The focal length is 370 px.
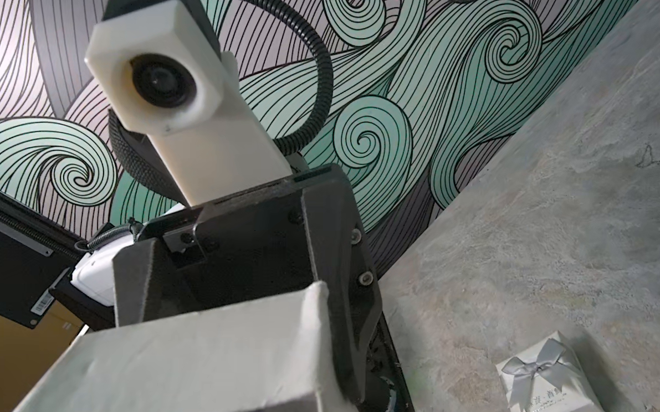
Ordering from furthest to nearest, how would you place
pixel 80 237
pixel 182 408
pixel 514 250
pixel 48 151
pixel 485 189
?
1. pixel 80 237
2. pixel 48 151
3. pixel 485 189
4. pixel 514 250
5. pixel 182 408

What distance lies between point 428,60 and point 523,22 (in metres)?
0.181

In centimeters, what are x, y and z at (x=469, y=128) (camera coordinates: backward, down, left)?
(-73.1, -13.8, -27.4)

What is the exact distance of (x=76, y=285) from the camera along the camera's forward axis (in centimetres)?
41.1

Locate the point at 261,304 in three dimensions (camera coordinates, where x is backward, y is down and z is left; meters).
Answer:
(-0.101, 0.025, 0.018)

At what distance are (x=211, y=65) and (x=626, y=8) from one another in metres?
0.850

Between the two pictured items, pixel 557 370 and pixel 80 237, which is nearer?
pixel 557 370

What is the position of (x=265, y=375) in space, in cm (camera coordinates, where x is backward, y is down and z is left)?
(-7.7, 3.4, 1.3)

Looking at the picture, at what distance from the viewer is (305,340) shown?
0.279 feet

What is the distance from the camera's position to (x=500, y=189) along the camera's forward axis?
60.3 cm

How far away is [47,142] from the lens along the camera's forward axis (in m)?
0.685

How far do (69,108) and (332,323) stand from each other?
731 mm

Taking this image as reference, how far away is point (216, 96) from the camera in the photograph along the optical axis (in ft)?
0.480

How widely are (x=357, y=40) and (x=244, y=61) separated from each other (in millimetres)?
194

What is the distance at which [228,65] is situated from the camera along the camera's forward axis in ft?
0.508

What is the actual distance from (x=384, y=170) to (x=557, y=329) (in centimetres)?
42.4

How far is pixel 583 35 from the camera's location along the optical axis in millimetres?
693

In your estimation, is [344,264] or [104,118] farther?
[104,118]

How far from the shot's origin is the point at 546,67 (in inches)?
27.78

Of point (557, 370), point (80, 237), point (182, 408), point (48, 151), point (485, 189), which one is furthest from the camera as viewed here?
point (80, 237)

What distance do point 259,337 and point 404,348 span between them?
1.671 feet

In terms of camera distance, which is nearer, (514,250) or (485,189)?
(514,250)

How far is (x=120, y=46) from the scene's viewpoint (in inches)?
5.07
